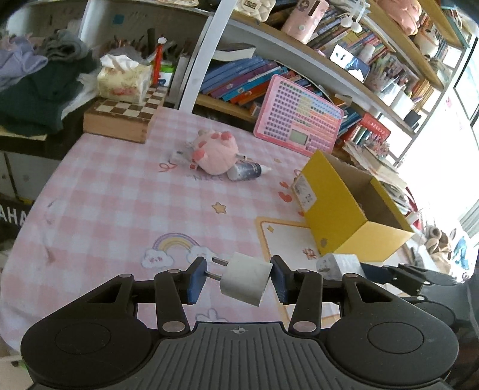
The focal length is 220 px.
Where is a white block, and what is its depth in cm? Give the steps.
Pixel: (245, 277)
Opposite edges: (225, 270), (266, 285)
Apparent size = √((266 - 225)² + (285 - 270)²) = 44 px
Real size ≈ 2.6 cm
Distance = focal length · real size / apparent size = 220 · 2.6 / 44 = 13.0 cm
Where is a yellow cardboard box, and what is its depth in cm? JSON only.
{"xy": [350, 213], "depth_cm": 35.4}
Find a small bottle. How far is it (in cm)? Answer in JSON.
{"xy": [243, 169], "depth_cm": 43.9}
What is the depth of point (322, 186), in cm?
43.1
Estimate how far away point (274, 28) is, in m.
0.47
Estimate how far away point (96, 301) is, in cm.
6.8
